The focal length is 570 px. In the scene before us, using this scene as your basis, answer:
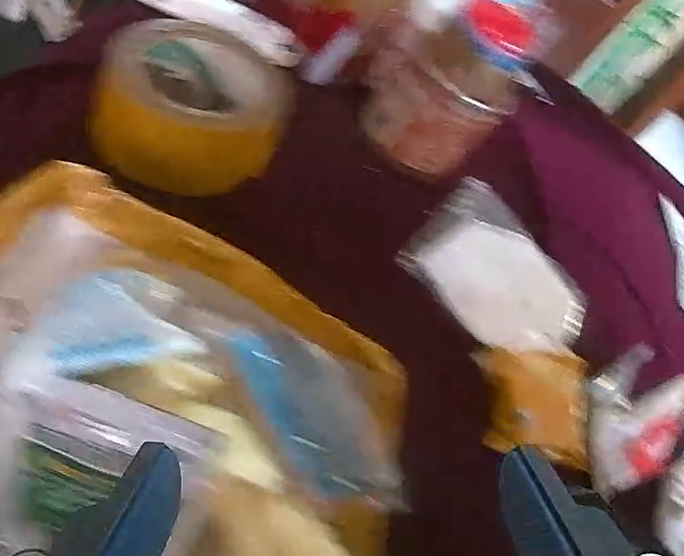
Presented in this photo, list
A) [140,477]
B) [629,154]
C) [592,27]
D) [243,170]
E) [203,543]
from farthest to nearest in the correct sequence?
[592,27]
[629,154]
[243,170]
[203,543]
[140,477]

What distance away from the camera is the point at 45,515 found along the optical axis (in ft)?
0.486

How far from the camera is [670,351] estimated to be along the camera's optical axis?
0.477m

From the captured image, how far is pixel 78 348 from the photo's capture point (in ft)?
0.557

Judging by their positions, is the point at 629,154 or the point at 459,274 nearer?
the point at 459,274

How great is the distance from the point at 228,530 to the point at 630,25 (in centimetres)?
146.9

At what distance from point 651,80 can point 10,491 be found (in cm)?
155.3

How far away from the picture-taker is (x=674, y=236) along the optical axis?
0.638 m

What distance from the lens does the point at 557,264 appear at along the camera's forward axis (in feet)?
1.437

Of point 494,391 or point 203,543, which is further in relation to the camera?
point 494,391

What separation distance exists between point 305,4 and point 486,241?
223mm

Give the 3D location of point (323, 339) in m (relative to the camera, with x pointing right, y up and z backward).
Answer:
(-0.009, -0.028, -0.261)

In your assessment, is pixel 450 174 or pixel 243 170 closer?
pixel 243 170

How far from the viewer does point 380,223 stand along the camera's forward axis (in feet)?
1.203

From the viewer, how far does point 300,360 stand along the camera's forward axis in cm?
22.2

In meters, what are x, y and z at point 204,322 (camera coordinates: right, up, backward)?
(-0.059, -0.019, -0.239)

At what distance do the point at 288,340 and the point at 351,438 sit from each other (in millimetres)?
52

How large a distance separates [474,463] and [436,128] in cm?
22.4

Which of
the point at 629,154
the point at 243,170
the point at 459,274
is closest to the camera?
the point at 243,170

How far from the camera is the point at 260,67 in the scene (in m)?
0.324

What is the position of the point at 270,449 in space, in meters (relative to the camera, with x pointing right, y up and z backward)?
(-0.024, -0.057, -0.181)

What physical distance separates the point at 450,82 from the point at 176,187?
7.48 inches

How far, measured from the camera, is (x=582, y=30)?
3.683ft
